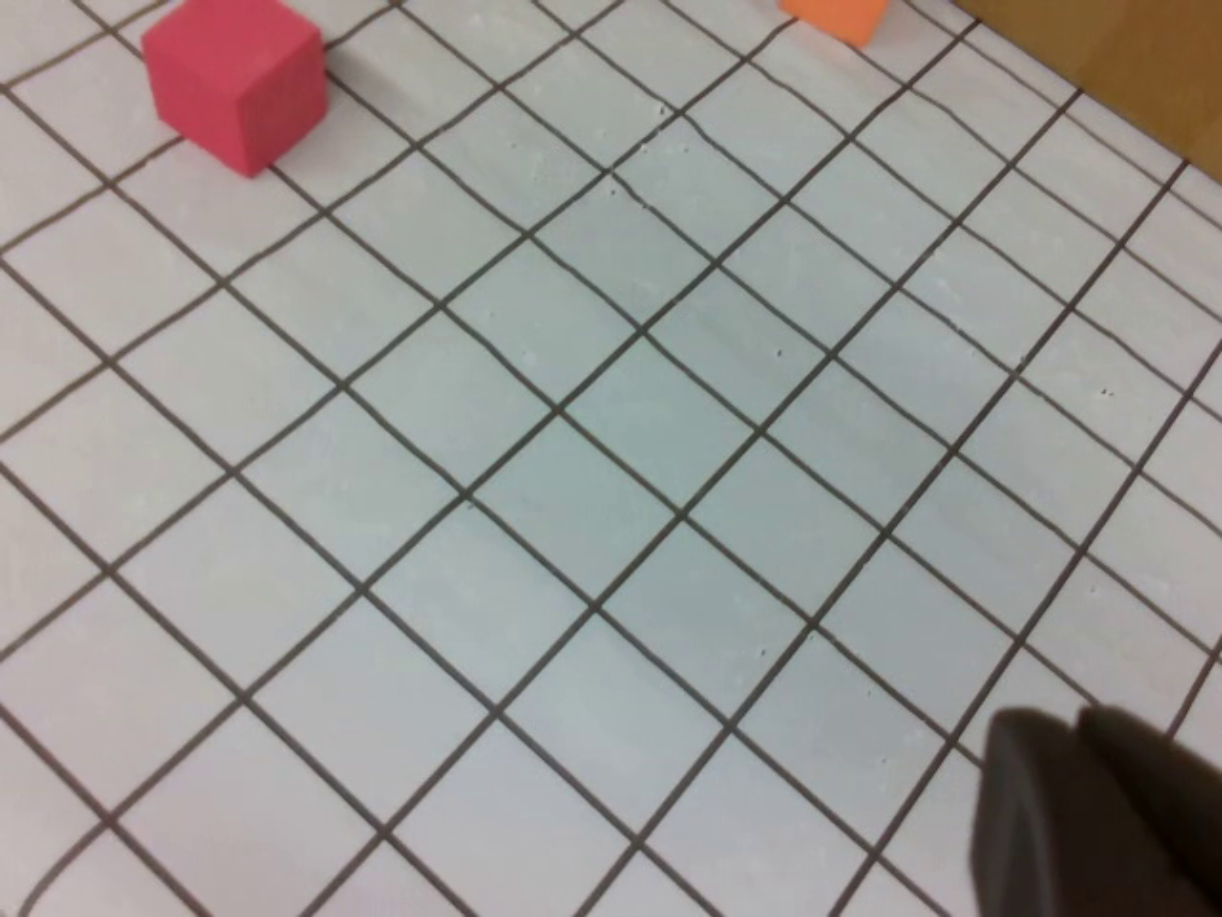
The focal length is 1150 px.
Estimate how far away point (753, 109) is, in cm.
40.9
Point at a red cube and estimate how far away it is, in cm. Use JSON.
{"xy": [235, 79], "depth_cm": 32.9}
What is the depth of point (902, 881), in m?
0.30
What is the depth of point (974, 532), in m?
0.35
